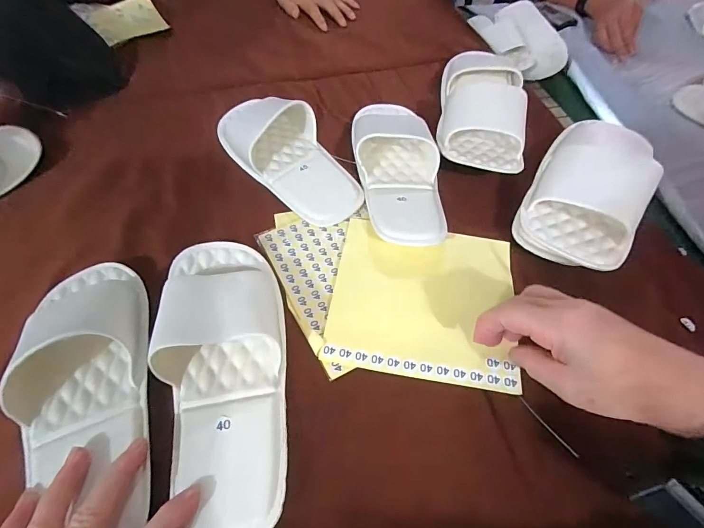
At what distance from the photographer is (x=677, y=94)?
2.398 ft

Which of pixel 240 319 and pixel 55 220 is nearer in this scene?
pixel 240 319

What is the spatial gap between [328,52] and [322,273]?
0.421 metres

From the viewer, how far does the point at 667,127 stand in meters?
0.653

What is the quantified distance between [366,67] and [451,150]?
0.259m

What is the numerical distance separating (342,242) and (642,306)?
11.60 inches

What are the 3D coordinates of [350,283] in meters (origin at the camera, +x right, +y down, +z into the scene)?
(-0.001, 0.019, 0.346)

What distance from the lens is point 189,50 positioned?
573mm

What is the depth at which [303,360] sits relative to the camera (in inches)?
12.19

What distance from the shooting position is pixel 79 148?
0.446 metres

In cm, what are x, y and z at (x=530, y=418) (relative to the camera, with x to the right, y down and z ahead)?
(14.2, 12.3, 29.1)

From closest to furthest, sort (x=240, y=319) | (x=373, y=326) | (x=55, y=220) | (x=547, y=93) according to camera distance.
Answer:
(x=240, y=319), (x=373, y=326), (x=55, y=220), (x=547, y=93)

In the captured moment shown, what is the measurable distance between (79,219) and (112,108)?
175 mm

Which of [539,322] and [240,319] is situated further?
[240,319]

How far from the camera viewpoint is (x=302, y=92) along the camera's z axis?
0.524 meters

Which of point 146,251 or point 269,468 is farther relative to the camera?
point 146,251

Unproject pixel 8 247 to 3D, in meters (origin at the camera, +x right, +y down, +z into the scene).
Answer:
(-0.362, -0.018, 0.386)

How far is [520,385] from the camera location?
0.300 metres

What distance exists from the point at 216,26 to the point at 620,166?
2.075 ft

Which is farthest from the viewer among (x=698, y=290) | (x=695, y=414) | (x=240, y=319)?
(x=698, y=290)

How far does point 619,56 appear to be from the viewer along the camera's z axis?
0.787m

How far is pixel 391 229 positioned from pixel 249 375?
0.608 ft

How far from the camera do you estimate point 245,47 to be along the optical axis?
59.4 cm
